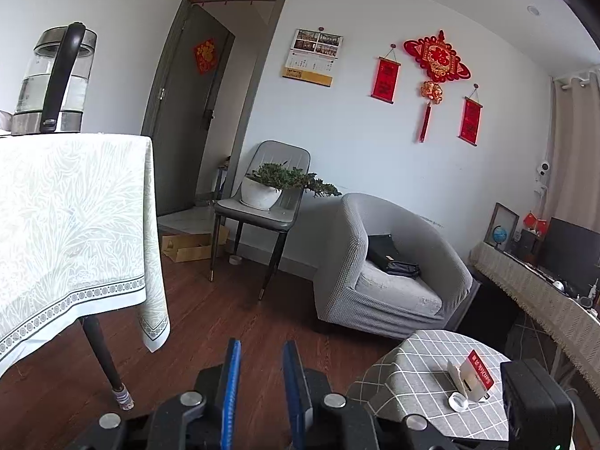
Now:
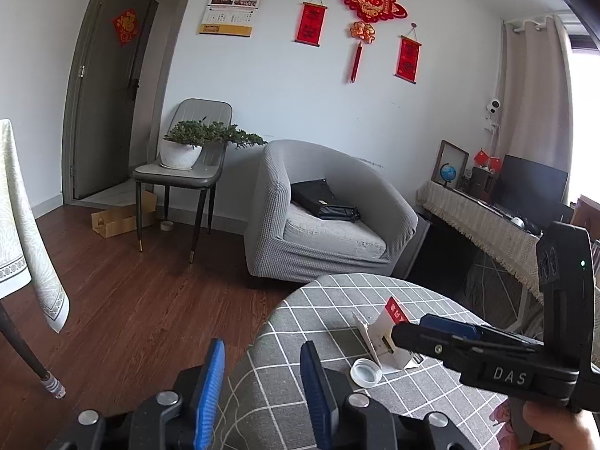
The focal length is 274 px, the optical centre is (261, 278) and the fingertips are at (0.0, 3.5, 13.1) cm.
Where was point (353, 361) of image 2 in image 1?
[450, 394]
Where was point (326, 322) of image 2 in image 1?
[428, 365]
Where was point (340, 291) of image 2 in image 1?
[432, 343]
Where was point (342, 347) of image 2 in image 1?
[441, 384]
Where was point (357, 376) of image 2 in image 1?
[453, 404]
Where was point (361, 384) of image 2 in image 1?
[455, 410]
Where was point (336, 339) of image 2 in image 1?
[436, 378]
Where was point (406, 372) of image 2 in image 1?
[479, 404]
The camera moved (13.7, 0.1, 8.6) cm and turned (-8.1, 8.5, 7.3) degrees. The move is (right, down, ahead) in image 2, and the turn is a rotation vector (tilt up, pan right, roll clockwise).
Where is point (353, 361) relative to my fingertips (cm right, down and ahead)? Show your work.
In image 1: (450, 394)
Lens distortion: too large to triangulate
Depth by eye ≈ 26.0 cm
Right of the camera ≈ 9.4 cm
Down from the camera ≈ 8.5 cm
Offset = (right, down, depth) − fingertips = (9.4, 8.5, 26.0) − (0.0, 3.5, 13.1) = (9.4, 5.0, 12.9) cm
If I closed now, would that point be between the fingertips? no
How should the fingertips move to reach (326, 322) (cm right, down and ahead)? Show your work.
In image 1: (428, 365)
Lens distortion: too large to triangulate
Depth by eye ≈ 30.7 cm
Right of the camera ≈ 7.4 cm
Down from the camera ≈ 5.1 cm
Offset = (right, down, depth) − fingertips = (7.4, 5.1, 30.7) − (0.0, 3.5, 13.1) = (7.4, 1.6, 17.6) cm
If I closed now, would that point be between the fingertips? no
